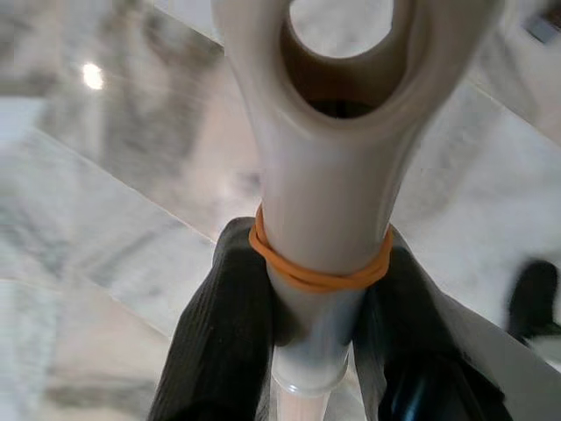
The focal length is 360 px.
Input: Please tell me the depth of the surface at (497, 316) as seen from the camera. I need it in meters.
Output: 0.613
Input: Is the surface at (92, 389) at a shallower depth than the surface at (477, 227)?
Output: no
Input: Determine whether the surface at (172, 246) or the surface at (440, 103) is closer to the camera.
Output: surface at (440, 103)
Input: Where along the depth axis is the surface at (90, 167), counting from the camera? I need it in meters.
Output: 0.735
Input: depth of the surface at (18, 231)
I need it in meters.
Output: 0.790
